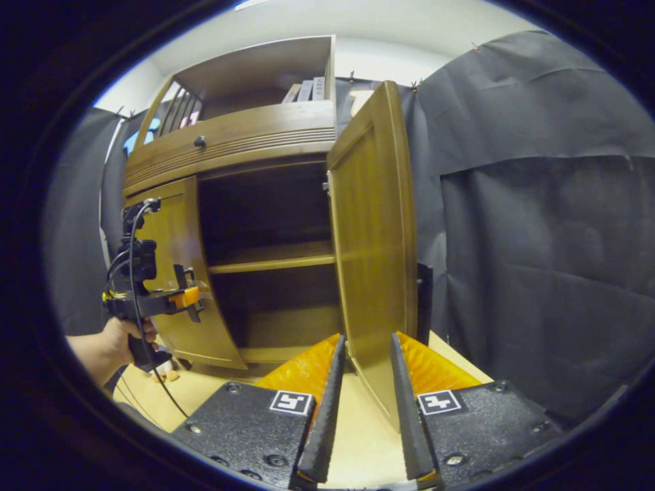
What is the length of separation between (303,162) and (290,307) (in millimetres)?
618

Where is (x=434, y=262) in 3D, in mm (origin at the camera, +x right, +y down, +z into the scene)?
(566, 105, 1063)

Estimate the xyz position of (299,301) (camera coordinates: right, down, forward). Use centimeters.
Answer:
(-11.4, 24.0, 81.5)

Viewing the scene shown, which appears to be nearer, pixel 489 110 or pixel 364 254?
pixel 364 254

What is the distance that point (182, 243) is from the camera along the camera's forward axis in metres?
0.39

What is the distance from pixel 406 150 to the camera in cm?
12.0

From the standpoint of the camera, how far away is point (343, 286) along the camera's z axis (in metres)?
0.41

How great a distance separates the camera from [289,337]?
609mm

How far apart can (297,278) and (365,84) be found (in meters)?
1.40

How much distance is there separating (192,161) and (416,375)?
522 mm

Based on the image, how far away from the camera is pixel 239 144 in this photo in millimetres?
374

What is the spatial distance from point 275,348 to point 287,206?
51.5 cm

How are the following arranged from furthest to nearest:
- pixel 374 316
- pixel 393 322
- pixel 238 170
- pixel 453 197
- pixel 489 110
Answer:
1. pixel 453 197
2. pixel 489 110
3. pixel 238 170
4. pixel 374 316
5. pixel 393 322

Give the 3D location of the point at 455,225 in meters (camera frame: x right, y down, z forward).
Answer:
(0.607, -0.115, 0.916)

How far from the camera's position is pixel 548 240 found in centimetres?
39.1

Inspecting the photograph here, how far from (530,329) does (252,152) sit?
3.190 ft

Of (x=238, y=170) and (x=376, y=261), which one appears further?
(x=238, y=170)

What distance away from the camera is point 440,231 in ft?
3.44

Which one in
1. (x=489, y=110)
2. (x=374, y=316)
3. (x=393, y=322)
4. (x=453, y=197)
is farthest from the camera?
(x=453, y=197)

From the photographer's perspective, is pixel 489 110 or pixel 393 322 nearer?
pixel 393 322

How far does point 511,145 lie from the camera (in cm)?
46.4

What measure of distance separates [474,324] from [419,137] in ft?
3.87

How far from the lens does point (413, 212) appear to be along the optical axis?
0.413ft
